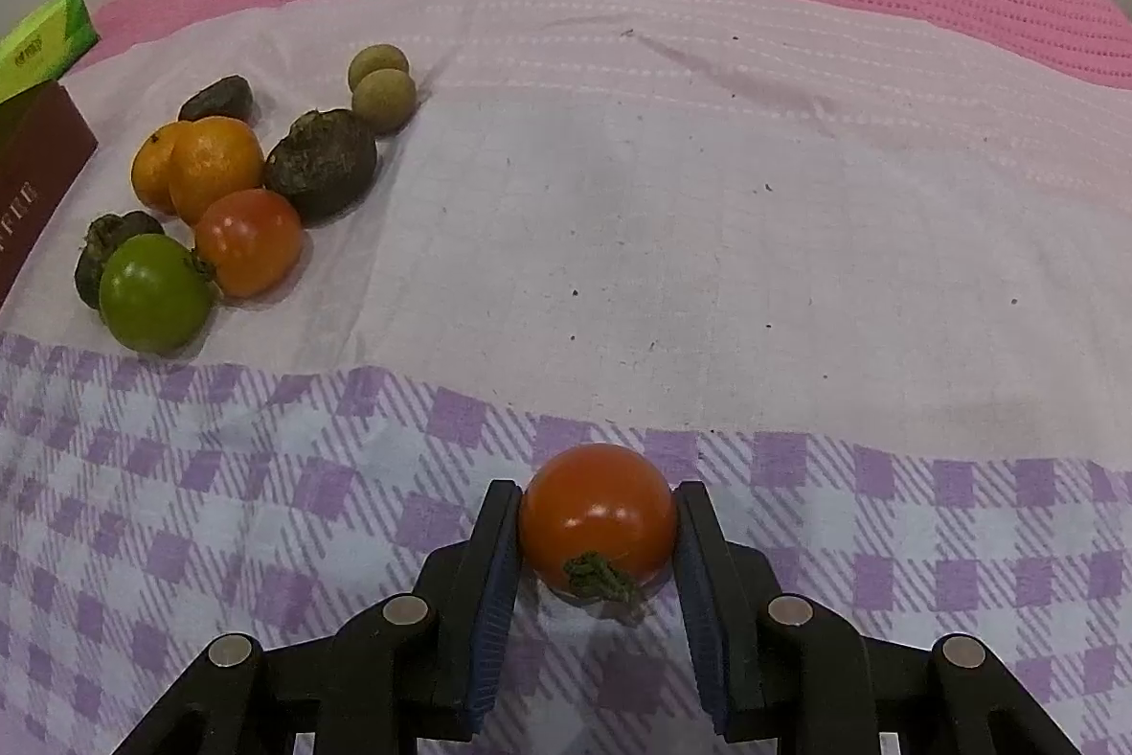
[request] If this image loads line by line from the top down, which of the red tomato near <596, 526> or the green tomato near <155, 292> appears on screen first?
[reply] the green tomato
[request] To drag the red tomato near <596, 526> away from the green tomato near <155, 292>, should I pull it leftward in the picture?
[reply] no
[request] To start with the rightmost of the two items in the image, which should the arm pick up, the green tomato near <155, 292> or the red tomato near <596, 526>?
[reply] the red tomato
